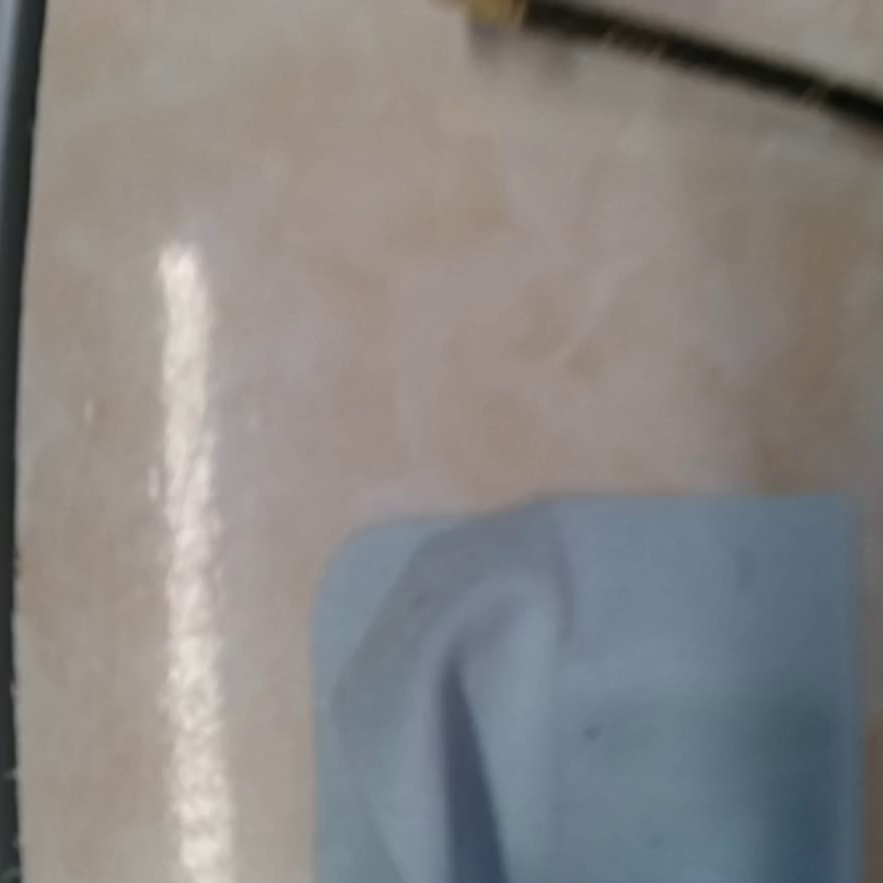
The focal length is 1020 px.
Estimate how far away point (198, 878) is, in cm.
12.2
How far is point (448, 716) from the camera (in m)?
0.122
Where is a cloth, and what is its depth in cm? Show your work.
Position in the image: (590, 700)
Edge pixels: (318, 728), (860, 728)
Size in the image = 860 - 318 = 542 px
True size ~ 6.7 cm
Depth = focal length * true size / size in the image = 1020 * 6.7 / 542 = 12.6 cm
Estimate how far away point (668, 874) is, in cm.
11.6
